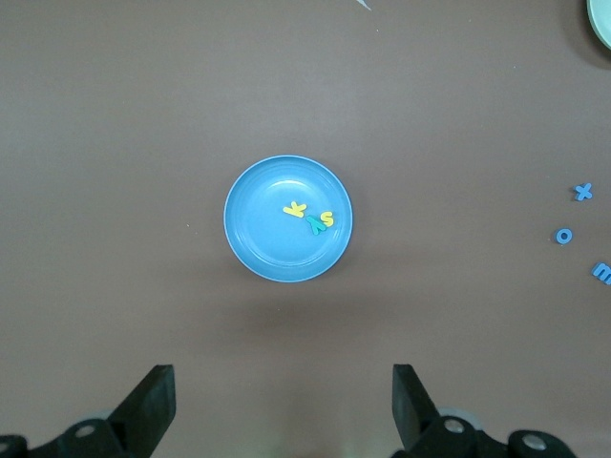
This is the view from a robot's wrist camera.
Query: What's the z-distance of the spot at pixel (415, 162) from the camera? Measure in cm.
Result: around 57.6 centimetres
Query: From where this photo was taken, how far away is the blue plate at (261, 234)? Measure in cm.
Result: around 58.7 centimetres
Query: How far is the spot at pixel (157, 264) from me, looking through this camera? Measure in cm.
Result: around 60.2 centimetres
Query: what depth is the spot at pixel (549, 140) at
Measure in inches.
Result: around 22.4 inches
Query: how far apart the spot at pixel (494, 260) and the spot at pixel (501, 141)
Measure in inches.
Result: around 7.4 inches
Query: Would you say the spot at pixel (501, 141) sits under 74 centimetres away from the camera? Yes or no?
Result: yes
